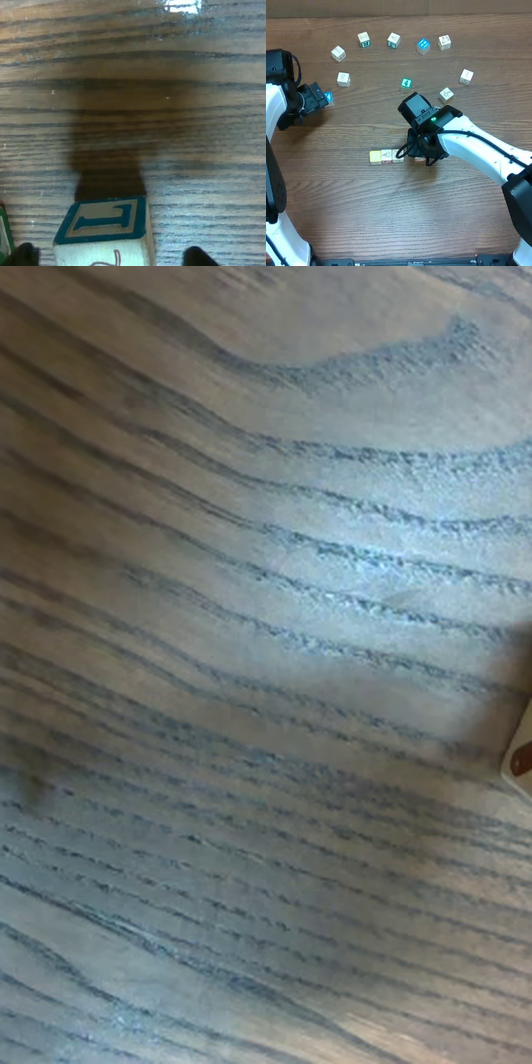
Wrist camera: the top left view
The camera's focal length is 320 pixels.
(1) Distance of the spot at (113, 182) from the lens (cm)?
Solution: 12.3 centimetres.
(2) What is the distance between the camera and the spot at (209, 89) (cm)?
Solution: 11.1 centimetres.
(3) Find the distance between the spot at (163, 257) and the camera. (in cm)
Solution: 13.0 centimetres.
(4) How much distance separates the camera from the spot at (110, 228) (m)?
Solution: 0.097 metres.
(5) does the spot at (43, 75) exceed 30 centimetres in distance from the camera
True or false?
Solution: False.
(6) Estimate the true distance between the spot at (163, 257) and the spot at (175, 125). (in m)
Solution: 0.056 metres.
